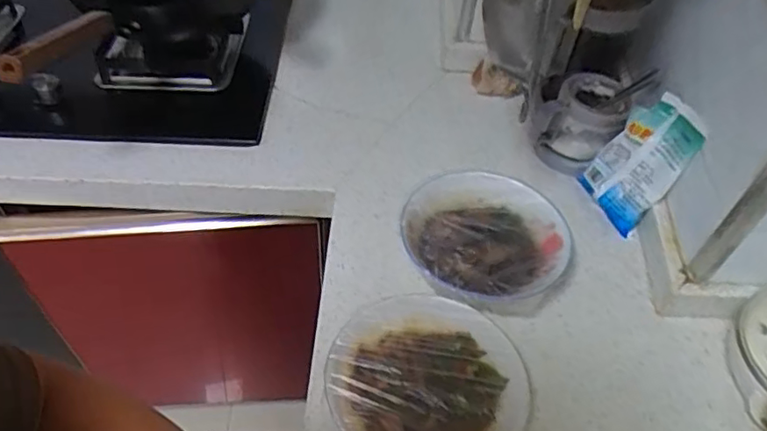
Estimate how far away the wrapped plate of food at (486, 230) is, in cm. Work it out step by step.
Edges: (401, 238), (572, 238)
True size ~ 19.1 cm
Size in the image = 572 - 401 = 171 px
Focal length ~ 590 px
Depth = focal length * true size / size in the image = 590 * 19.1 / 171 = 65.9 cm
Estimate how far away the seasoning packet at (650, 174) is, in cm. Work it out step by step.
Edges: (688, 106), (602, 211)
True size ~ 15.3 cm
Size in the image = sqrt((688 - 602)**2 + (211 - 106)**2) = 136 px
Depth = focal length * true size / size in the image = 590 * 15.3 / 136 = 66.4 cm
